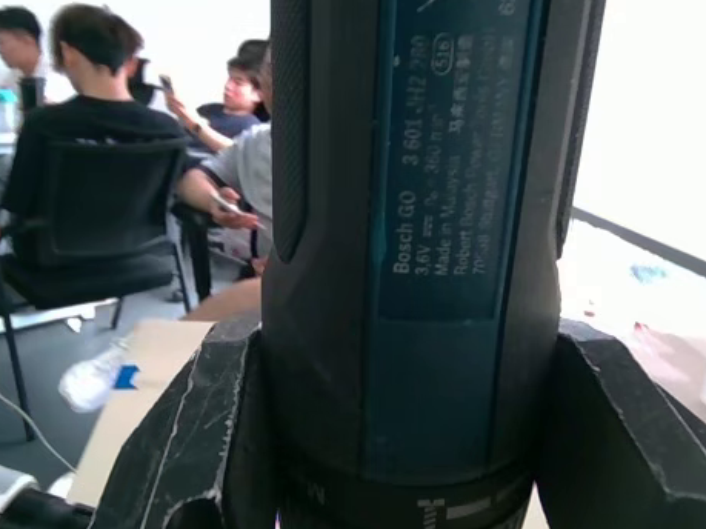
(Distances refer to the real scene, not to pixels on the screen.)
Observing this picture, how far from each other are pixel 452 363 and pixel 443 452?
0.039 ft

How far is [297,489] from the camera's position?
0.078 metres

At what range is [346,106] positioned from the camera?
59 mm

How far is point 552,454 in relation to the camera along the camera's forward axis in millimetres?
79

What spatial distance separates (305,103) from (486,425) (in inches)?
1.64

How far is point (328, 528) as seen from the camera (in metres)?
0.078

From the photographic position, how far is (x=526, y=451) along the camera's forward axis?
0.078 metres

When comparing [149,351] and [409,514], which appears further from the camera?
[149,351]

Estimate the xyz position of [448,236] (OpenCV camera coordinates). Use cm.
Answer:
(1.0, -0.3, 6.1)

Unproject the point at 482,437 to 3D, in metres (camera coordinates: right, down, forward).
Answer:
(0.015, 0.020, 0.071)

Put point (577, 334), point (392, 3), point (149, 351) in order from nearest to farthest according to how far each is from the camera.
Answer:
point (392, 3) → point (577, 334) → point (149, 351)

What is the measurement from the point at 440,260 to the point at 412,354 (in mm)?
11

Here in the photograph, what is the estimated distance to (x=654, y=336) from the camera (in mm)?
757

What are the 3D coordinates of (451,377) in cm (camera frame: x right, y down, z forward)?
(1.1, 1.2, 6.7)

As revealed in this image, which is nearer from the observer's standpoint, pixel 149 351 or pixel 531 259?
pixel 531 259

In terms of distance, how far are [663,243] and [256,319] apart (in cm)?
112.5

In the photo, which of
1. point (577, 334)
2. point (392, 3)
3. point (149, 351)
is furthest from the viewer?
point (149, 351)

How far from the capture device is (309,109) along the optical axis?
6.2 centimetres

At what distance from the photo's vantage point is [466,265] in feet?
0.205

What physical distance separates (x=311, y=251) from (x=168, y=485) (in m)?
0.027

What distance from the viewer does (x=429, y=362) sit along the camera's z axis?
0.066 metres

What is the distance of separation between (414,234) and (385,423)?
0.022 metres

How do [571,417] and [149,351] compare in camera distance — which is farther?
[149,351]
